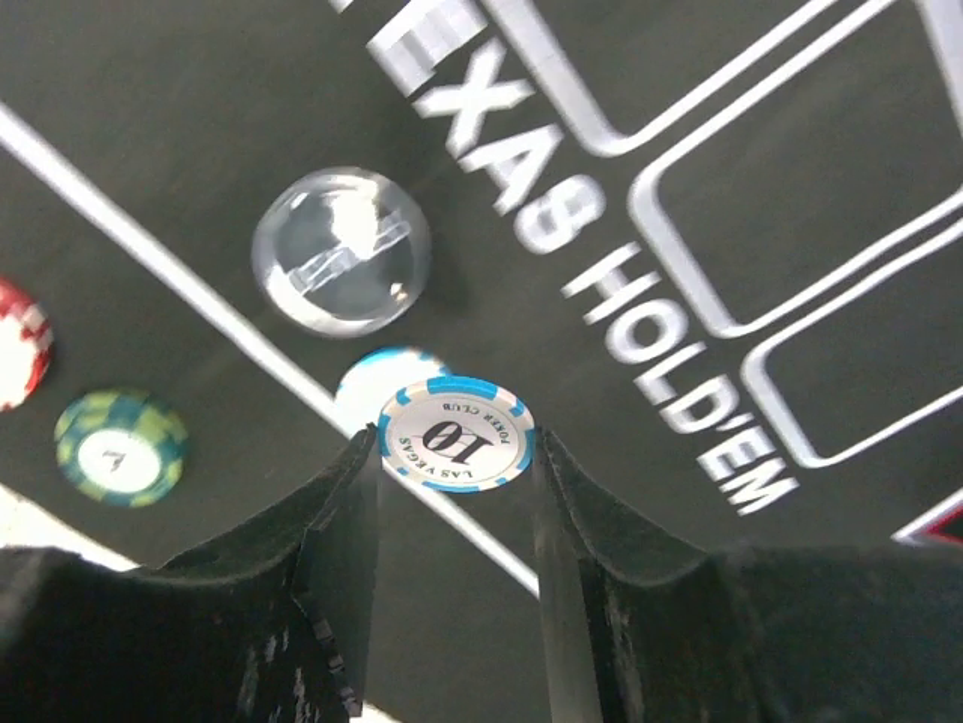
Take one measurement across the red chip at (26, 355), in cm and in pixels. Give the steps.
True span: about 3.4 cm
Edges: (26, 294), (26, 398)
Apparent span = 398 - 294 = 104 px
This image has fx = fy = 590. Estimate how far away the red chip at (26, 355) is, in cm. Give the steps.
Distance from the camera = focal length * true span / apparent span = 590 * 3.4 / 104 = 19.3 cm
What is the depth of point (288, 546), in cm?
7.9
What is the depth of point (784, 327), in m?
0.204
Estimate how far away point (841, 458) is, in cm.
23.7
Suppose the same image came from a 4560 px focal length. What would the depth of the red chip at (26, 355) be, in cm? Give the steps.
Distance from the camera = focal length * true span / apparent span = 4560 * 3.4 / 104 = 149.1 cm
